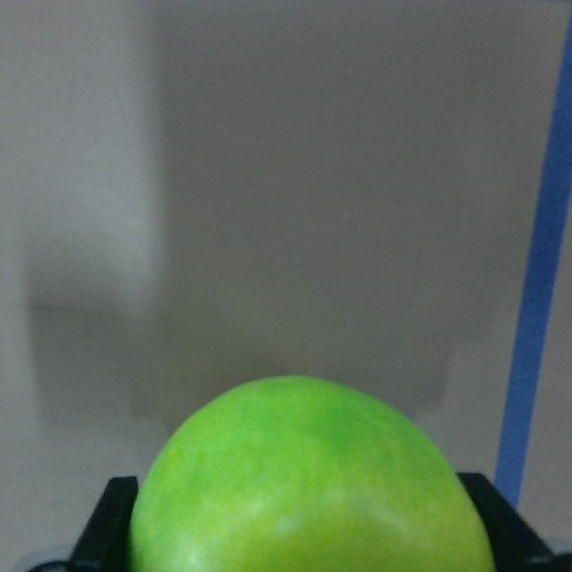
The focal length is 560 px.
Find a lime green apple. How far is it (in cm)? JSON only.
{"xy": [296, 476], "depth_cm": 12.5}
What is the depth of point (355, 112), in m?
0.14
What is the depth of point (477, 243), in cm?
15.7
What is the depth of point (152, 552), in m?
0.12
